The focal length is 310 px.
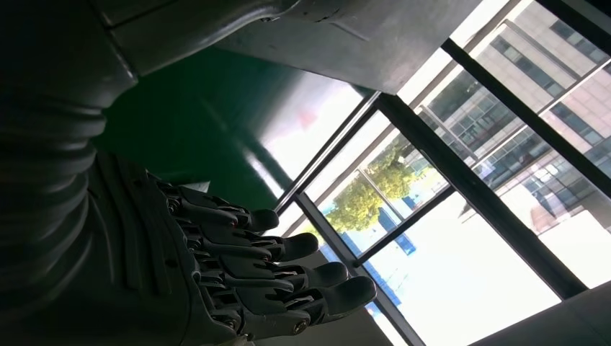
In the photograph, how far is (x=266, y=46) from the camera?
1.146 feet

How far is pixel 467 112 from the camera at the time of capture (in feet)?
8.548

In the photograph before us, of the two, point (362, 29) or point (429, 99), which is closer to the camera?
point (362, 29)

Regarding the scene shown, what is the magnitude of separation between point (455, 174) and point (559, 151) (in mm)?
725

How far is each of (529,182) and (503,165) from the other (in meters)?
0.226

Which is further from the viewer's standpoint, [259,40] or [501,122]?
[501,122]

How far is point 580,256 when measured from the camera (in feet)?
7.390

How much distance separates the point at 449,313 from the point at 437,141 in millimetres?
1539

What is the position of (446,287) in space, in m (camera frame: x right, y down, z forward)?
(1.266, 0.990, 2.765)

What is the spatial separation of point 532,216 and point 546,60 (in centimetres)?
120.2

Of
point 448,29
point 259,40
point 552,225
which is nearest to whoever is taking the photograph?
point 259,40

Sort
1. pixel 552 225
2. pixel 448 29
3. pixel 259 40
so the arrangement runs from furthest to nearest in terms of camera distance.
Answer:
1. pixel 552 225
2. pixel 448 29
3. pixel 259 40

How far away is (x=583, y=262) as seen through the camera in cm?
224.6

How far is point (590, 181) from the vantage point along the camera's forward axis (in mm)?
2209

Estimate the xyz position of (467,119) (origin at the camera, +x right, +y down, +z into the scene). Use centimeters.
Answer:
(137.6, -48.6, 260.8)

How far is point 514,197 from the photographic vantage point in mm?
2464

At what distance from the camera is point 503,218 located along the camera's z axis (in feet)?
8.155

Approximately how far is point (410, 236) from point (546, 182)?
1.143 m

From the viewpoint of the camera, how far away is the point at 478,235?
8.536 ft

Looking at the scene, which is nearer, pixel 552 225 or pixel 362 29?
pixel 362 29

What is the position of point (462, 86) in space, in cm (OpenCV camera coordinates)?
(133.2, -76.9, 261.6)

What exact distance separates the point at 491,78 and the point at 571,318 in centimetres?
184.2

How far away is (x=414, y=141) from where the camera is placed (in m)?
2.771
